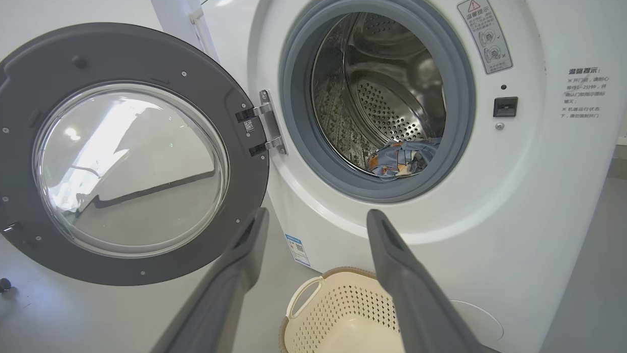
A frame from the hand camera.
Seen from the camera, the surface at (258, 30) lies at a depth of 0.409 m.
The surface at (105, 281) has a depth from the camera of 0.419 m.
Looking through the camera, the surface at (53, 54) is about 0.309 m away.
distance from the surface at (105, 281) to the surface at (258, 30) is roughly 0.508 m
The camera is separated from the surface at (362, 239) by 0.490 m.
Looking through the camera, the surface at (136, 130) is about 0.371 m away.
The surface at (494, 337) appears at a camera distance of 0.392 m.
Along the camera's viewing axis, the surface at (286, 81) is 0.432 m out.
